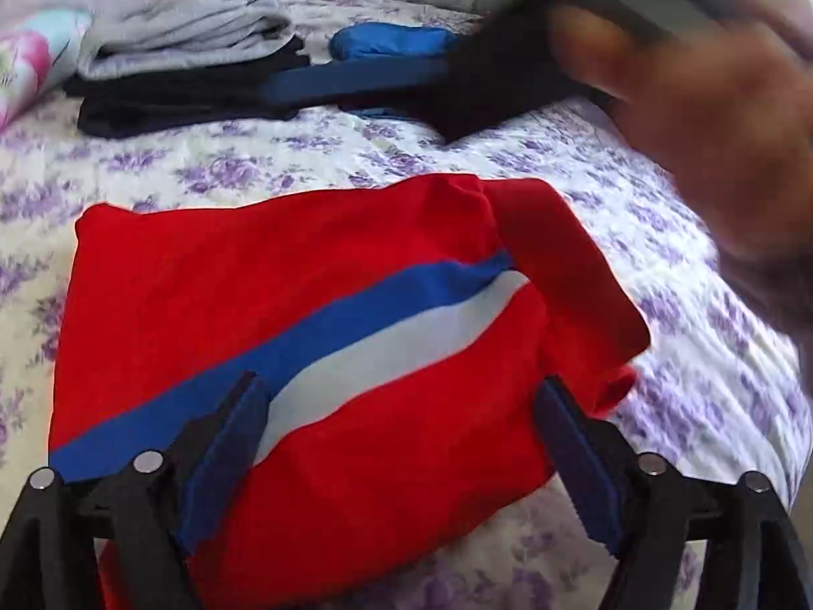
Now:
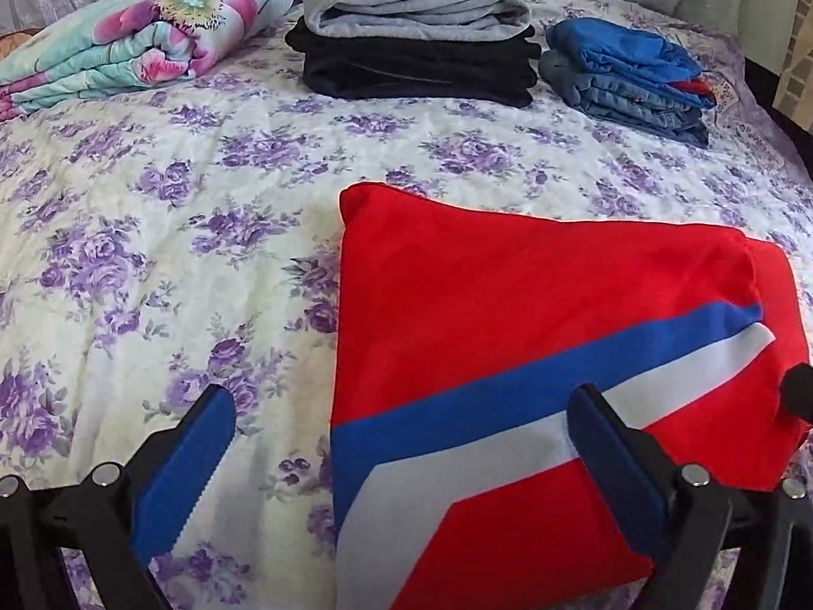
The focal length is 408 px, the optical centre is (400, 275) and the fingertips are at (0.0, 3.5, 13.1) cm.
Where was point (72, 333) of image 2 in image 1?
out of view
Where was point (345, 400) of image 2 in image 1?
[60, 421]
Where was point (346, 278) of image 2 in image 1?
[69, 303]
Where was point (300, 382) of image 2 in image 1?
[35, 412]
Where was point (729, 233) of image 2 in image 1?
[455, 180]
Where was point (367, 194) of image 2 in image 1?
[93, 224]
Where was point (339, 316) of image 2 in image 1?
[61, 342]
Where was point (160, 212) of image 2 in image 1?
out of view
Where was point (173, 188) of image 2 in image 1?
out of view
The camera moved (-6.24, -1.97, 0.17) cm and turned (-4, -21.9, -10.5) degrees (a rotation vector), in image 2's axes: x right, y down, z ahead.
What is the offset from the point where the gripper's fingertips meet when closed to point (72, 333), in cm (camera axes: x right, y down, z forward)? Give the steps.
Same point in image 1: out of view, so can't triangulate
Depth ≈ 14.2 cm
Right of the camera ≈ -15.2 cm
Down from the camera ≈ 2.7 cm
Offset = (right, down, depth) - fingertips = (-15.2, 2.7, 14.2) - (0.0, 3.5, 13.1) = (-15.2, -0.8, 1.1) cm
Between the fingers? no
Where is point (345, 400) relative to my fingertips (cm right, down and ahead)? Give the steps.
Same point in image 1: (60, 421)
Lens distortion: too large to triangulate
Depth ≈ 13.6 cm
Right of the camera = (x - centre x) * depth / focal length = (345 - 400) * 13.6 / 408 = -1.8 cm
Down from the camera = (y - centre y) * depth / focal length = (400 - 275) * 13.6 / 408 = 4.2 cm
Offset = (right, down, depth) - fingertips = (-1.8, 4.2, 13.6) - (0.0, 3.5, 13.1) = (-1.8, 0.7, 0.5) cm
Between the fingers? maybe
